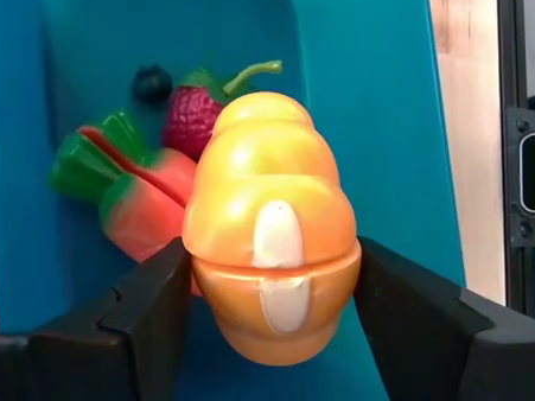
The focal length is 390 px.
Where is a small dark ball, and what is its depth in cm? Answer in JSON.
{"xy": [151, 84], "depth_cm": 14.9}
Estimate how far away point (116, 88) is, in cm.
15.4
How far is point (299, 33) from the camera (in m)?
0.184
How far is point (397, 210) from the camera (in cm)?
13.9
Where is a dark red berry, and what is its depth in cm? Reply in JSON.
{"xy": [193, 115], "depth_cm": 13.3}
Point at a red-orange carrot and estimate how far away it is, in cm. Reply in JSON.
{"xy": [140, 192], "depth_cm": 11.8}
